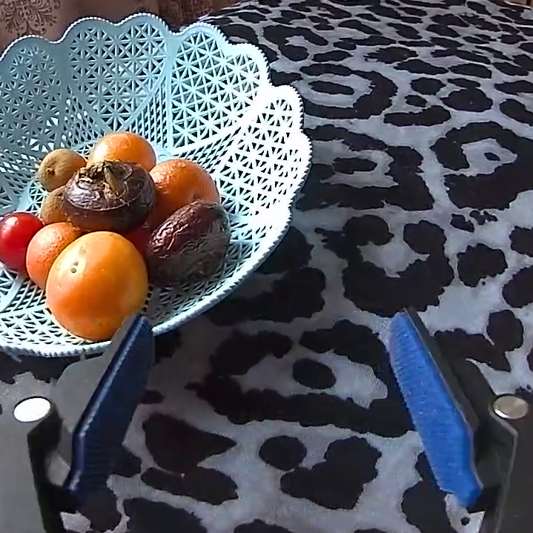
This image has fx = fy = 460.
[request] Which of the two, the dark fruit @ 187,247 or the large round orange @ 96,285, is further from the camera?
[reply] The dark fruit is further away.
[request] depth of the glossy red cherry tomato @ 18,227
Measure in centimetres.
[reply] It's about 19.8 cm away.
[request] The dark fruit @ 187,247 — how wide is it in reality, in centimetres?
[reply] 3.4 cm wide.
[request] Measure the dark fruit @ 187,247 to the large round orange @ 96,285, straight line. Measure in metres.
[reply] About 0.040 m.
